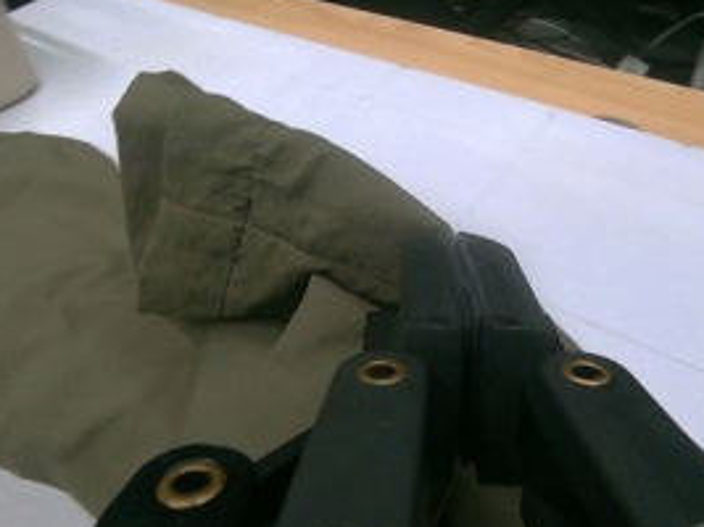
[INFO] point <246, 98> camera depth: 41.0 cm
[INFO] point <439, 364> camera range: 8.2 cm
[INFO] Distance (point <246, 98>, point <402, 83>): 11.0 cm
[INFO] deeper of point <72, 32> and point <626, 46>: point <626, 46>
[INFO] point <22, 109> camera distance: 43.7 cm
